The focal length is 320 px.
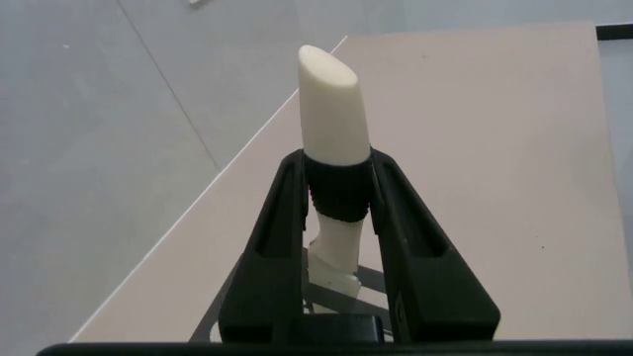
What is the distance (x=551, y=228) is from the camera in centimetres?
39.5

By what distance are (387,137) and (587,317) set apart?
381mm

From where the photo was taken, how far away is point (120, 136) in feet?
1.492

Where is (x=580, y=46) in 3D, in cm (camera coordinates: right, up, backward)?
(58.4, 29.3, -70.8)

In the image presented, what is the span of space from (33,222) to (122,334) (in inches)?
7.29

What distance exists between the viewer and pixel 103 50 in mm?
422

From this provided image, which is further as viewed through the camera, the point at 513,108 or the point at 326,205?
the point at 513,108

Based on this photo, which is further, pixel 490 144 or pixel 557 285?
pixel 490 144

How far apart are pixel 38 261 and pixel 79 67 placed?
243 millimetres

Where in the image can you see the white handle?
(331, 104)

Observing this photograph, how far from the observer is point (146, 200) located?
1.647 feet

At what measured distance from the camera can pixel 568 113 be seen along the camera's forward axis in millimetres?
556

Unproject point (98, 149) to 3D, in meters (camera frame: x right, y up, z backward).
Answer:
(-0.294, 0.040, -0.431)

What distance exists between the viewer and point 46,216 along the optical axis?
1.269 feet

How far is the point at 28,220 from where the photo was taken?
372 mm

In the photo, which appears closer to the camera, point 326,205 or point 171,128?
point 326,205

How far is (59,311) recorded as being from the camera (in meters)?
0.410

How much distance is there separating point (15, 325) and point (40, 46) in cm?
32.4
